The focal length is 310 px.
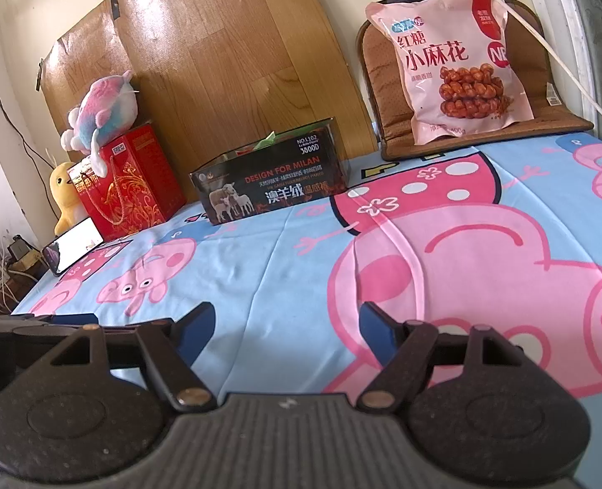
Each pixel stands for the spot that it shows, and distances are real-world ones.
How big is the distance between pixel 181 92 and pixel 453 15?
0.52 metres

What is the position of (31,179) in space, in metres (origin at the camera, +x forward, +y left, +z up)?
(0.655, 0.801, 0.187)

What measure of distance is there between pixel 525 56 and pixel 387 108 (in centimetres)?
30.0

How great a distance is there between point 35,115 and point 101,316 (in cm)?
77.5

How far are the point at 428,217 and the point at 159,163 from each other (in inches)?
21.24

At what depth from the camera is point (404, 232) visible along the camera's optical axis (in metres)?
0.26

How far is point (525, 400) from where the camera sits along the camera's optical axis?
46mm

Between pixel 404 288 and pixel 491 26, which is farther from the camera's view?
pixel 491 26

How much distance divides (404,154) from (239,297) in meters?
0.31

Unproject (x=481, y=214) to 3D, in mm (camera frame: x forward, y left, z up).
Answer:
(233, -154, 24)

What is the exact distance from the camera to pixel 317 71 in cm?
48.4

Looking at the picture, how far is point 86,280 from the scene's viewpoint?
0.45m

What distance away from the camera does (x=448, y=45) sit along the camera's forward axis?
0.34 metres

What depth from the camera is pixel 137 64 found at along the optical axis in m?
0.52

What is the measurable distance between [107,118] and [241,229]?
1.176ft

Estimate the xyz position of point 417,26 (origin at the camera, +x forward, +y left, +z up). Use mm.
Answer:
(343, -171, 308)

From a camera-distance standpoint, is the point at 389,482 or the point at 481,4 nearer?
the point at 389,482

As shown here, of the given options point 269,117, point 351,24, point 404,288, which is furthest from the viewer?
point 269,117

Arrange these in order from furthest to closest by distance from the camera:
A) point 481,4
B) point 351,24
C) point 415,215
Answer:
point 351,24 → point 481,4 → point 415,215

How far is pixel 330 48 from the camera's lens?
1.482 ft

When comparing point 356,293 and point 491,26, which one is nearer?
point 356,293

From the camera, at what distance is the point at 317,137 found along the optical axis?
0.35 metres

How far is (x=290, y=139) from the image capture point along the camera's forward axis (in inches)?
14.15
